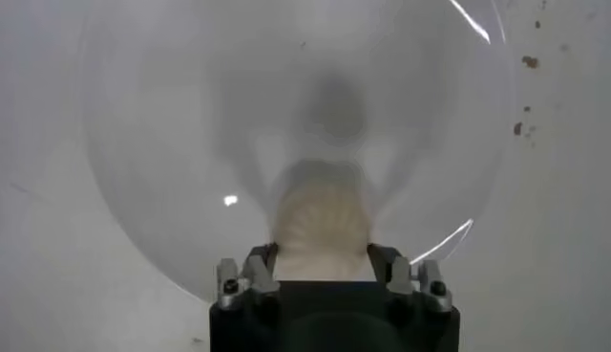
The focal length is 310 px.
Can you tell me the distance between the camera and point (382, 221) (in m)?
0.268

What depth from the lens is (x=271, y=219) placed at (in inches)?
10.07

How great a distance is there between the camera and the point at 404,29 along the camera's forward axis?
0.787 ft

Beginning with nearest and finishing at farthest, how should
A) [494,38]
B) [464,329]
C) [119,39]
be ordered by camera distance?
[119,39] < [494,38] < [464,329]

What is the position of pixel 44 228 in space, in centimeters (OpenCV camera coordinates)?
(-20.6, 3.9, 24.1)

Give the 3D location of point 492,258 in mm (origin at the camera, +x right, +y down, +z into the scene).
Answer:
(170, 75, 289)

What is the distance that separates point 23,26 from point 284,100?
18.9 centimetres

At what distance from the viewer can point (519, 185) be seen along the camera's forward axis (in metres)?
0.280

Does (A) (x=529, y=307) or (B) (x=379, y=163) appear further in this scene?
(A) (x=529, y=307)

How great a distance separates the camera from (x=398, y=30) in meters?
0.240

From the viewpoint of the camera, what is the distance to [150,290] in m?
0.258

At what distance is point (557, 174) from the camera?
282mm

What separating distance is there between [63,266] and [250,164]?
0.170m

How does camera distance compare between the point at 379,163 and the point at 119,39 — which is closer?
the point at 119,39

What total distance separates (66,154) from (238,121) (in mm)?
132

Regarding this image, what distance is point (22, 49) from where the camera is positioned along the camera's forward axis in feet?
0.726

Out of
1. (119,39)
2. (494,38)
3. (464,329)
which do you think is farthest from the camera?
(464,329)

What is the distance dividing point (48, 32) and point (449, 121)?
308 mm

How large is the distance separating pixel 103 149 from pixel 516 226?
1.148 ft

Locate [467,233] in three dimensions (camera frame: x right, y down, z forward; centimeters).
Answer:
(14.3, 5.1, 28.0)

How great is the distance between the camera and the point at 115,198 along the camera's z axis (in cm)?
22.9

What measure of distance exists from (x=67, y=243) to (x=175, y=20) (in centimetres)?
19.1

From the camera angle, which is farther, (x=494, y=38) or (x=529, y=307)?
(x=529, y=307)
